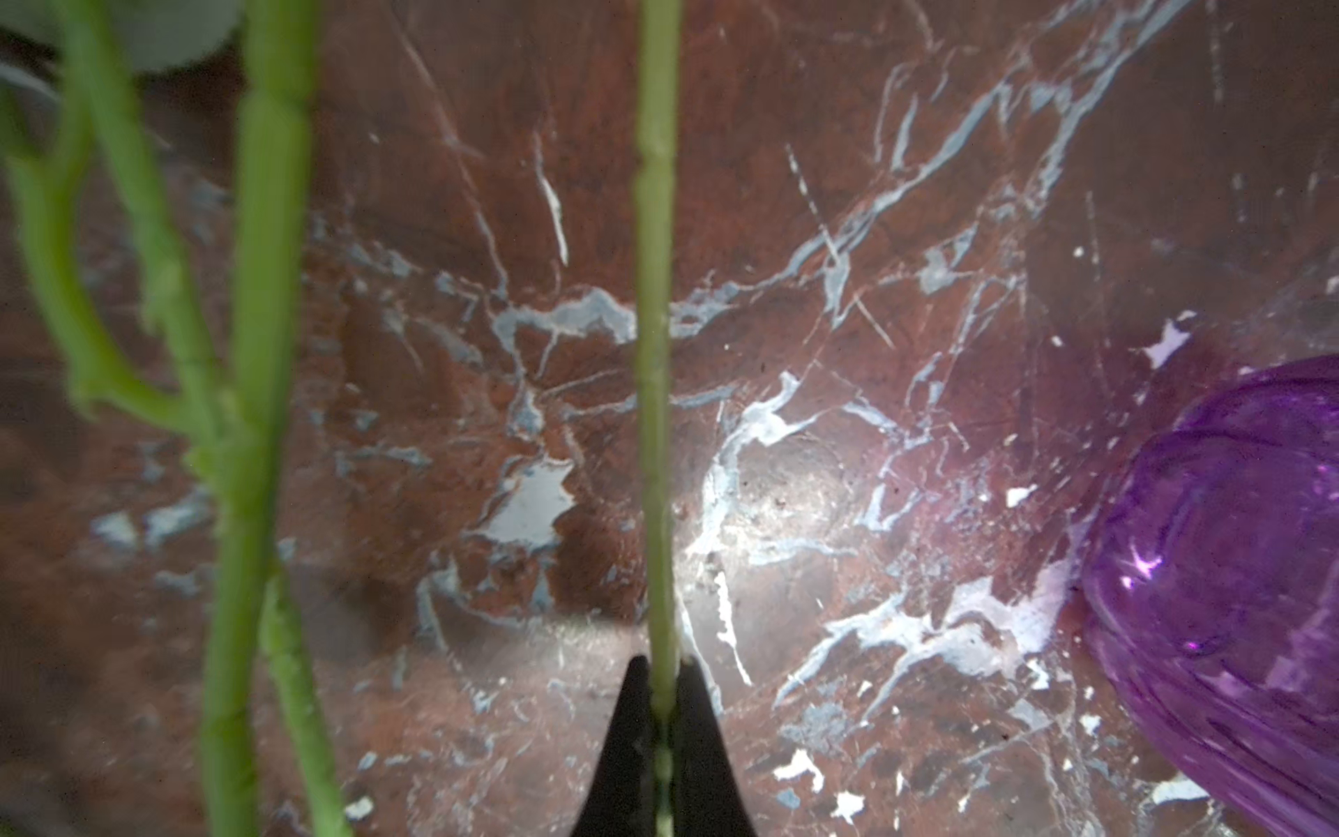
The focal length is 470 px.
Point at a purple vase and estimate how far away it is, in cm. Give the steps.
Location: (1211, 570)
Edge pixels: (1211, 397), (1211, 792)
Span in pixels = 792 - 397 = 395 px
Physical span ≈ 9.0 cm
Distance = focal length × physical span / span in pixels = 470 × 9.0 / 395 = 10.7 cm
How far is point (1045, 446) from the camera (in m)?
0.116
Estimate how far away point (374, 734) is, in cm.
10.1
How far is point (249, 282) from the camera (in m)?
0.077
